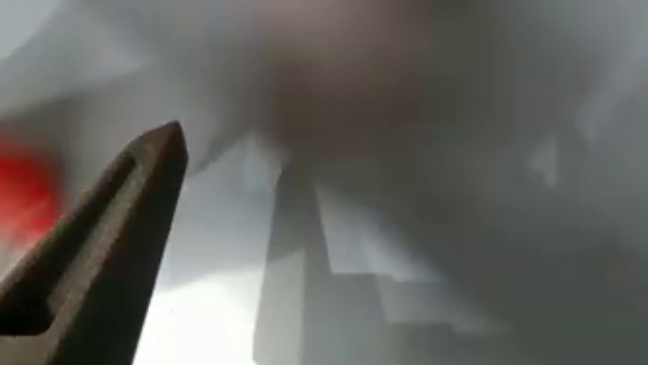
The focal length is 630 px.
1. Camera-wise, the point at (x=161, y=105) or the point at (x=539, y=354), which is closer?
the point at (x=539, y=354)
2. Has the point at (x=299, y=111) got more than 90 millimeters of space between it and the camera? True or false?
true
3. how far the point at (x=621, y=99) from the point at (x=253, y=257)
about 140 millimeters
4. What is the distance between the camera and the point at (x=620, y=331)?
about 191 millimeters
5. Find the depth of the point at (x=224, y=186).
about 210 millimeters
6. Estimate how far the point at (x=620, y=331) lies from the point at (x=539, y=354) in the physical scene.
about 28 millimeters
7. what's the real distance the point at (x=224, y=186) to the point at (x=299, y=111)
about 36 millimeters
